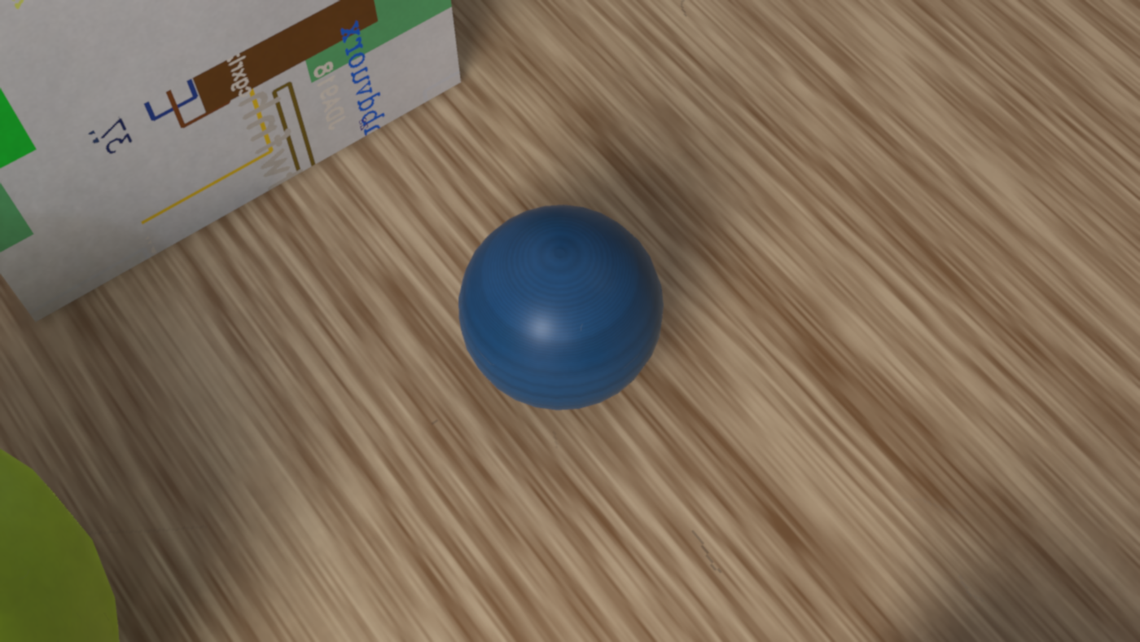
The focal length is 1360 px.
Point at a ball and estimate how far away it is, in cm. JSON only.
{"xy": [560, 307], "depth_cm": 20.7}
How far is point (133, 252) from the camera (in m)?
0.24
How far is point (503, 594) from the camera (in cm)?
21.8
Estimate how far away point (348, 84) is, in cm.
24.6
